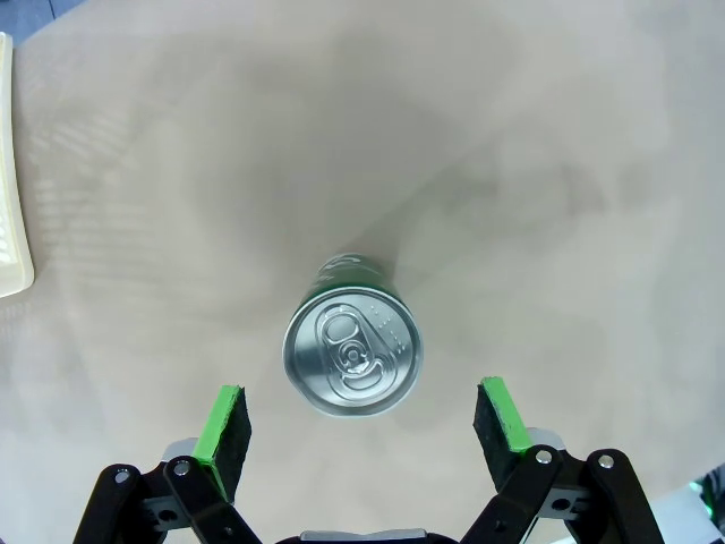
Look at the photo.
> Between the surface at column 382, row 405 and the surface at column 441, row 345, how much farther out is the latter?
about 134 mm
